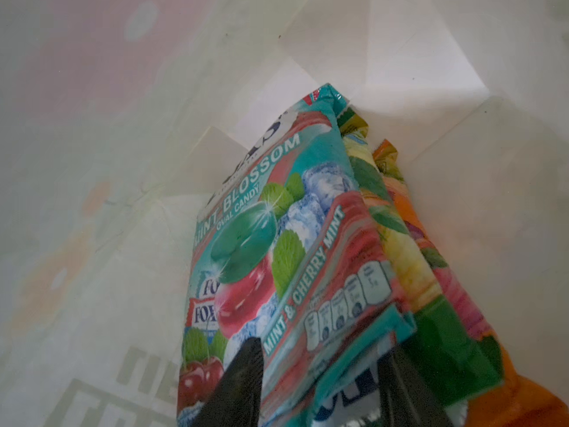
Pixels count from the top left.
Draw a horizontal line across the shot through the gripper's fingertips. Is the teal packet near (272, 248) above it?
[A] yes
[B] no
[A] yes
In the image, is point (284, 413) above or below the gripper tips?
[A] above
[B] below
[B] below
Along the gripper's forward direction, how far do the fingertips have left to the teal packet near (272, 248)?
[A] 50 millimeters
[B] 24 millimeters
[A] 50 millimeters
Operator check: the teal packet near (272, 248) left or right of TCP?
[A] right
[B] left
[B] left
